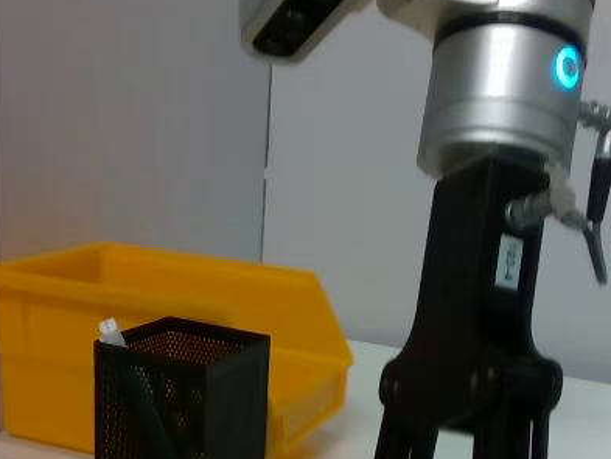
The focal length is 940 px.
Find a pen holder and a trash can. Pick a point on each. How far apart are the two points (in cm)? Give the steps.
Pen holder: at (181, 436), depth ~ 49.8 cm
Trash can: at (154, 311), depth ~ 58.1 cm
Offset in the image plane ~ 7.4 cm
Depth offset = 58.1 - 49.8 = 8.3 cm
Straight-line distance = sqrt(offset in the image plane**2 + depth offset**2) = sqrt(7.4**2 + 8.3**2) = 11.1 cm
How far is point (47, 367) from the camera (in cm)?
62.8
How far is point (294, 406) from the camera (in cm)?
59.8
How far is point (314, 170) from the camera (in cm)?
97.8
